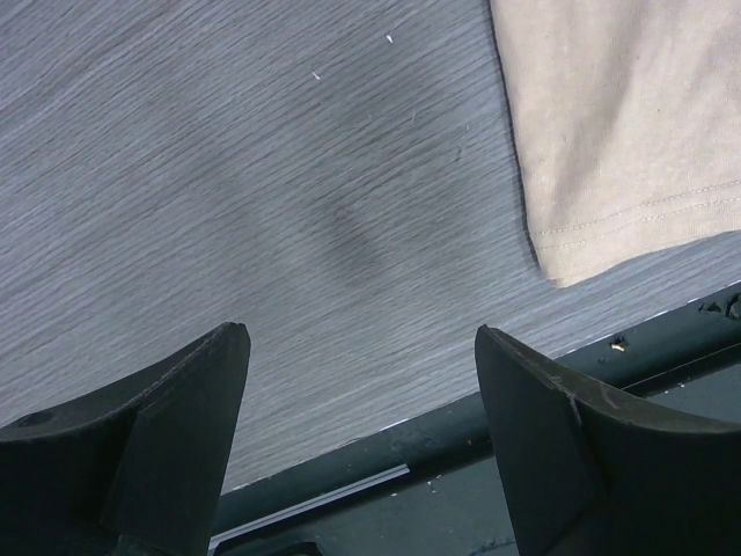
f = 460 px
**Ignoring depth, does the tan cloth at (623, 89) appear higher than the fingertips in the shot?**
yes

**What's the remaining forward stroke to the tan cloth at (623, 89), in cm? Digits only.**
9.6

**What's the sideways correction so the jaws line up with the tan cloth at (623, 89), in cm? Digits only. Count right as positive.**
+10.8

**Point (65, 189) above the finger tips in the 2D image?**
yes

